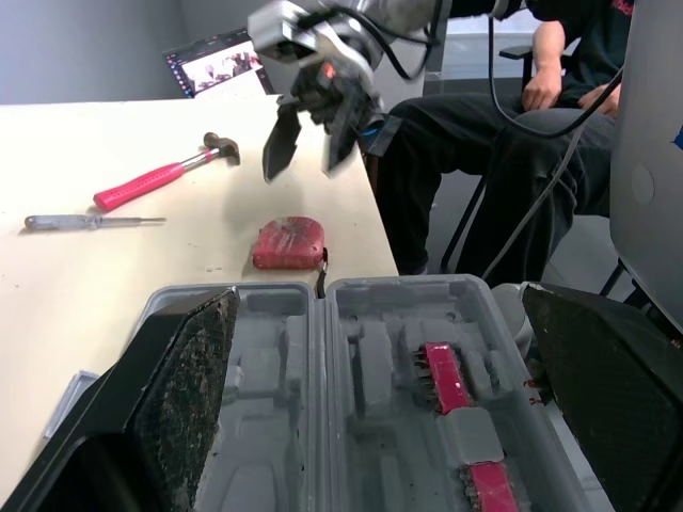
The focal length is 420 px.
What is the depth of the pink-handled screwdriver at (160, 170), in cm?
45.6
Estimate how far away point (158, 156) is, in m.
0.514
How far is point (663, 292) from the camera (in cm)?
21.1
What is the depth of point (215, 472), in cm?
21.0
